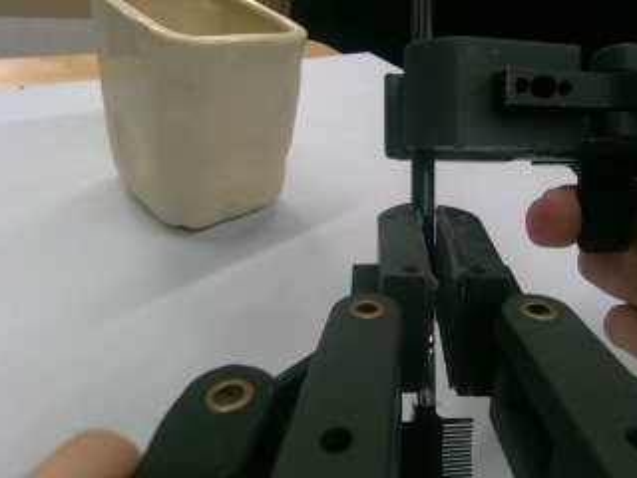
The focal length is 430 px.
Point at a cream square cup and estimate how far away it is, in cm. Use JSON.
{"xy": [200, 110], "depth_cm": 19.4}
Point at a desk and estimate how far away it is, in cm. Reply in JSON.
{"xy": [58, 277], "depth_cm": 20.0}
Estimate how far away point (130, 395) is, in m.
0.168
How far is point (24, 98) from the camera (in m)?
0.301
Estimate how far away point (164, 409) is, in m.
0.168
